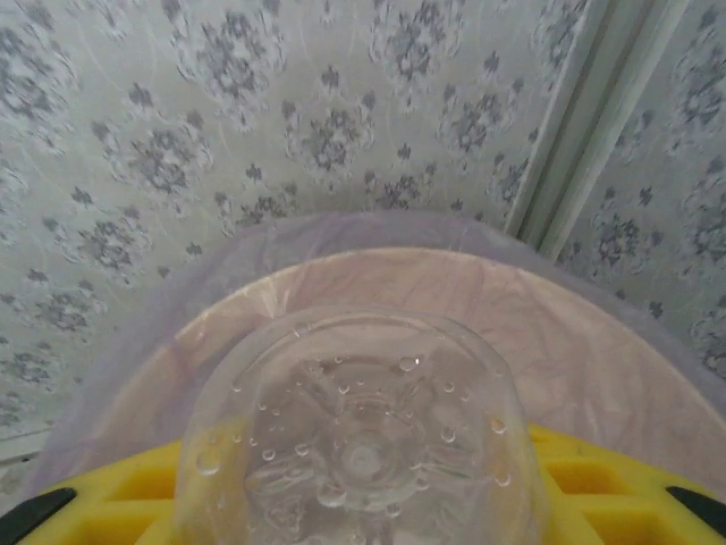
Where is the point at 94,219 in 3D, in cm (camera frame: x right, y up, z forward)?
(-19.2, 3.8, 31.3)

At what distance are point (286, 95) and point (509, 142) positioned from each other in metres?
0.191

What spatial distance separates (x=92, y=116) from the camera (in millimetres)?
262

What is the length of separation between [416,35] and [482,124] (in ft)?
0.313

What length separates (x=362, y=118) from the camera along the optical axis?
1.031ft

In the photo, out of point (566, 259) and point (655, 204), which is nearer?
point (655, 204)

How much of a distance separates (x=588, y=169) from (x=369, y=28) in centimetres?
21.4

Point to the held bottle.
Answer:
[363,436]

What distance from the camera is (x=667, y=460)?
20.2 cm

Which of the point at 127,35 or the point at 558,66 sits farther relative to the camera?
the point at 558,66

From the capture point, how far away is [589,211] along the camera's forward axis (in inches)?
15.06

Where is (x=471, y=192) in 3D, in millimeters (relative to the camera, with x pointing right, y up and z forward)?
(96, 73, 399)

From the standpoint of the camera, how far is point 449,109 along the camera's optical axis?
1.080 ft

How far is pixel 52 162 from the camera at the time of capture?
27.5 cm

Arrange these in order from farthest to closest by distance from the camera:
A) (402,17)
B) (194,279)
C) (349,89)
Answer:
(349,89), (402,17), (194,279)

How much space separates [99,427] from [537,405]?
236 millimetres

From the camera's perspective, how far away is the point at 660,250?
32.3 centimetres

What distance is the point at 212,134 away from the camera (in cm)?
29.1
